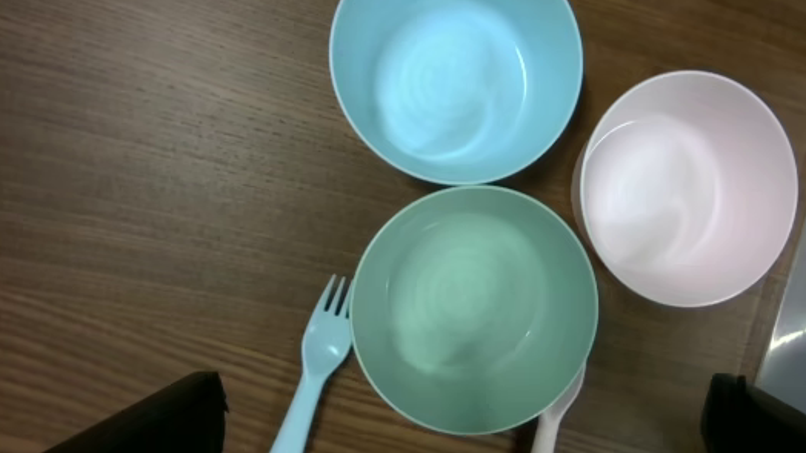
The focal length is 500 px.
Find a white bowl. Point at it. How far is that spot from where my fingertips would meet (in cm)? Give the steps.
Where the fingertips would meet: at (461, 397), depth ≈ 9.5 cm
White bowl: at (686, 172), depth ≈ 29.7 cm
Ahead = object depth - fingertip depth = 29.7 - 9.5 = 20.2 cm
Right of the fingertips ≈ 13.2 cm
Down from the fingertips ≈ -6.2 cm
Straight-line distance = √(ahead² + right² + down²) = √(20.2² + 13.2² + (-6.2)²) = 24.9 cm
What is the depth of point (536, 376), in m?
0.261
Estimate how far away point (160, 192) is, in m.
0.259
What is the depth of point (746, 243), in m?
0.274
